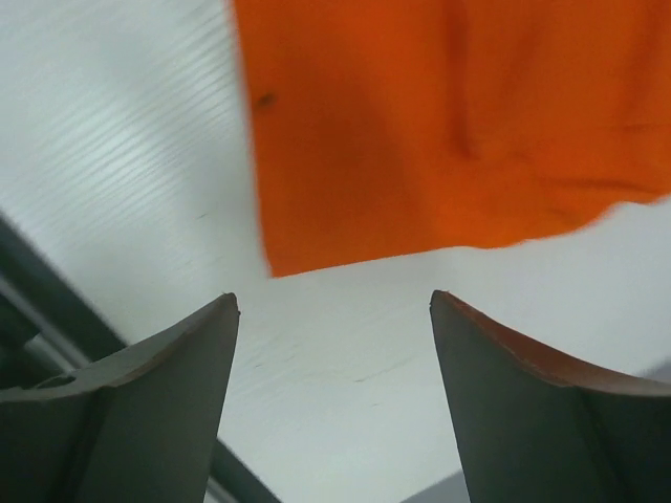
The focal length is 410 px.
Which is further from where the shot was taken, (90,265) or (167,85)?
(90,265)

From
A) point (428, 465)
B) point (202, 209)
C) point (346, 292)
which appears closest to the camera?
point (202, 209)

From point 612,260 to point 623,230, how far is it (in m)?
0.02

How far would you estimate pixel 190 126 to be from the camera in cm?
21.7

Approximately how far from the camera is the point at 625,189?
26.6 cm

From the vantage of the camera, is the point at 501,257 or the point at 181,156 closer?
the point at 181,156

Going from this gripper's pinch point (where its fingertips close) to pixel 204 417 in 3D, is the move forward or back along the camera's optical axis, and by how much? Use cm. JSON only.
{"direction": "back", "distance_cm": 3.7}

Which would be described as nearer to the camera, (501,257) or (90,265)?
(90,265)

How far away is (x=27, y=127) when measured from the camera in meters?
0.20

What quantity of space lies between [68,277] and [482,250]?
0.26m

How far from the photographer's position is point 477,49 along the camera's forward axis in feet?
0.72

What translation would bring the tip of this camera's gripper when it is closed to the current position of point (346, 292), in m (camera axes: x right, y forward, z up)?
(0.008, 0.120, -0.006)

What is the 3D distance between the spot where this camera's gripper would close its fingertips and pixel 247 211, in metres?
0.11

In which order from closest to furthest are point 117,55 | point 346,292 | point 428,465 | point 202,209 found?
point 117,55 < point 202,209 < point 346,292 < point 428,465

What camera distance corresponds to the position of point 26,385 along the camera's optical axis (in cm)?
24.5

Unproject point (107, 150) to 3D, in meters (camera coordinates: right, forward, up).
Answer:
(-0.121, 0.215, 0.057)

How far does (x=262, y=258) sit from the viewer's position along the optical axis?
0.25 metres

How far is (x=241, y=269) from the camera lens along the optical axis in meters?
0.25

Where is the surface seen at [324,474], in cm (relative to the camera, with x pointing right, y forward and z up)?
(-1.0, 32.9, -17.6)

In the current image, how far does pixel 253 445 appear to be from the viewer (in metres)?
0.30

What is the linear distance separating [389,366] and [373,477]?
0.11m

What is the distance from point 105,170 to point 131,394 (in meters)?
0.18

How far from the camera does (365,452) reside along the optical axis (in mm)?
326

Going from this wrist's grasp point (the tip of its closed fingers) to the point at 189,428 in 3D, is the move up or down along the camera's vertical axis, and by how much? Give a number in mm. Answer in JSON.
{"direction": "down", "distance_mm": 25}

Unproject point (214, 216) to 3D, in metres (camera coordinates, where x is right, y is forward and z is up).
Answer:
(-0.071, 0.237, 0.024)

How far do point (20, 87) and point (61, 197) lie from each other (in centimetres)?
5.5

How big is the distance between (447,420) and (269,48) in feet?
0.96
